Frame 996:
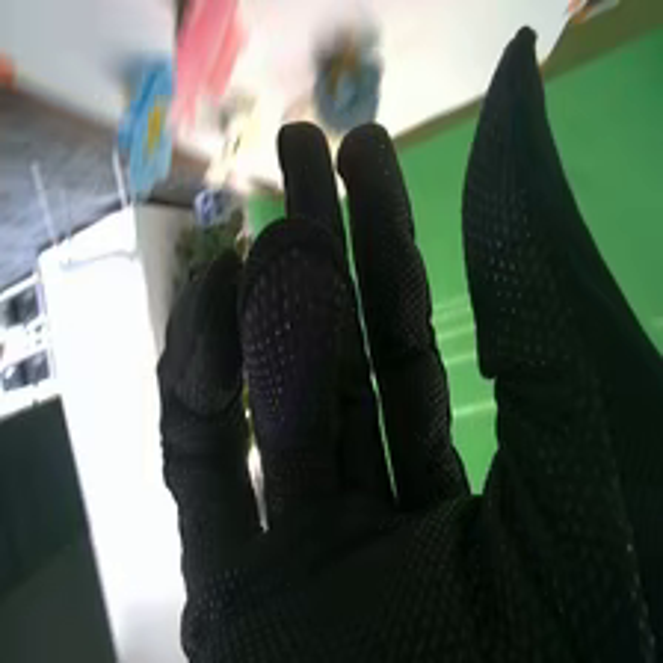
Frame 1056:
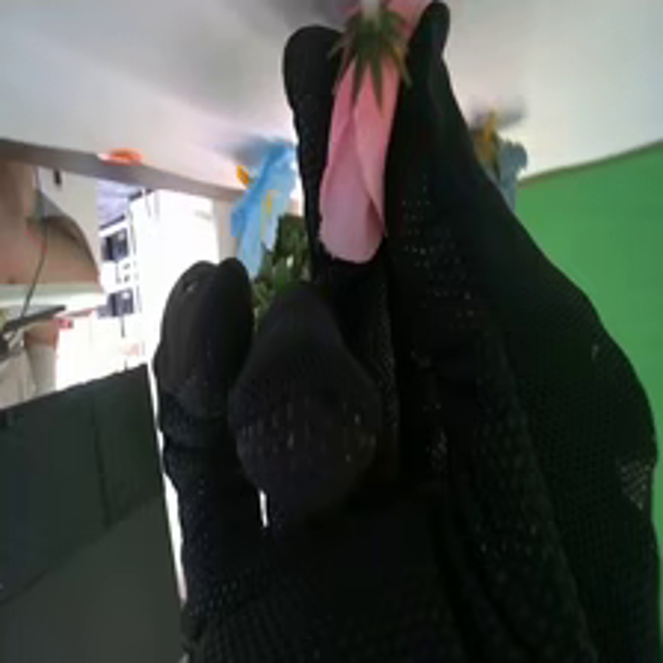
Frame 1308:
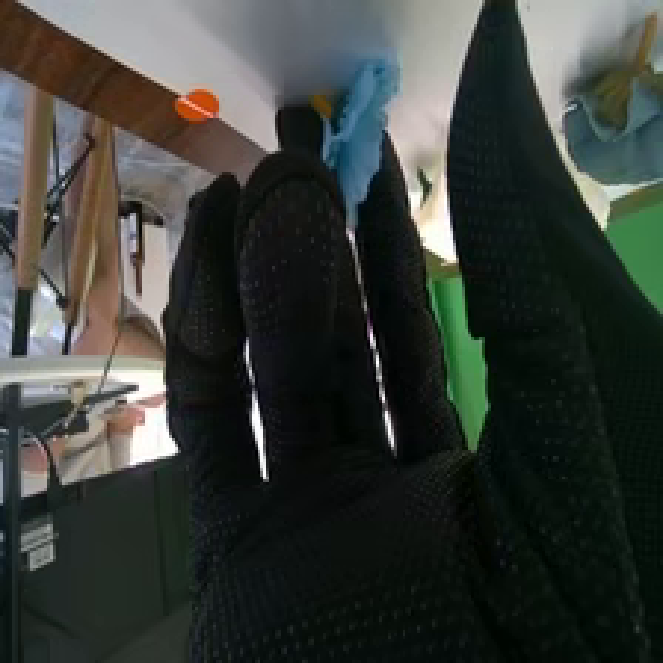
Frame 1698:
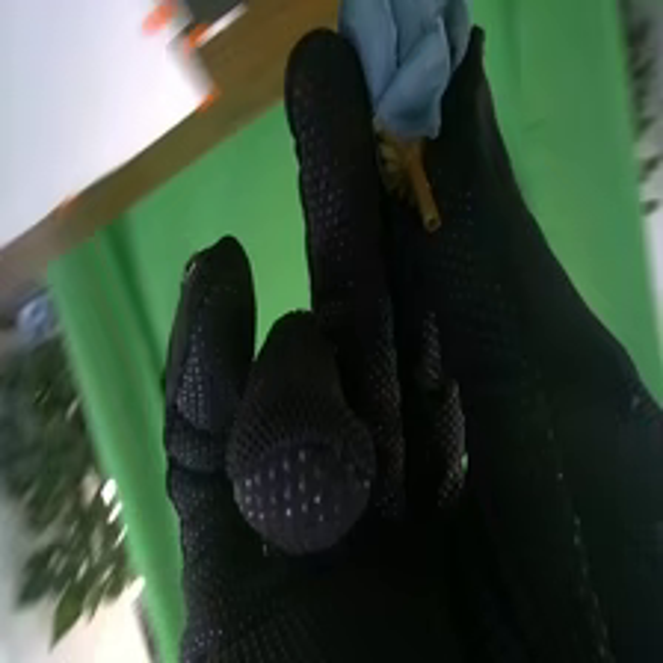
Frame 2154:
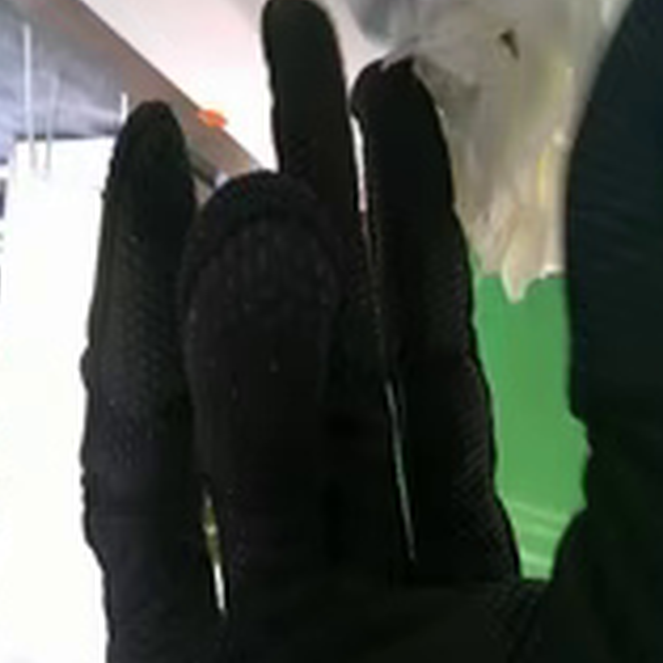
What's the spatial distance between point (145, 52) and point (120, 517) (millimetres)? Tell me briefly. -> About 117 millimetres apart.
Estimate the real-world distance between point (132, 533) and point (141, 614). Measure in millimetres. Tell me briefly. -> 9 millimetres or so.
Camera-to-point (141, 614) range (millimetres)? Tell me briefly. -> Close to 95 millimetres.
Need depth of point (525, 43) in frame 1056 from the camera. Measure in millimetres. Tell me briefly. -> It's about 130 millimetres away.
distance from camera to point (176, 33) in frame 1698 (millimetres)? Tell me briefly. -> Looks like 231 millimetres.
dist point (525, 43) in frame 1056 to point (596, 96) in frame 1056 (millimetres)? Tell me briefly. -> Roughly 84 millimetres.
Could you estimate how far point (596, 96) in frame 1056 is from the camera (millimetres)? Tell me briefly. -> 179 millimetres.
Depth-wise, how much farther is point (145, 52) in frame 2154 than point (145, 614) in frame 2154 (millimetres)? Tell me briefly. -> by 82 millimetres
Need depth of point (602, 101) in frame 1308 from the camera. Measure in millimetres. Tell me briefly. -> It's 147 millimetres away.
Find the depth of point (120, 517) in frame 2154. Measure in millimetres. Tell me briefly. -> About 97 millimetres from the camera.
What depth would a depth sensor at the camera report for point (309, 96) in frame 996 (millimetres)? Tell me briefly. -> I'd say 262 millimetres.
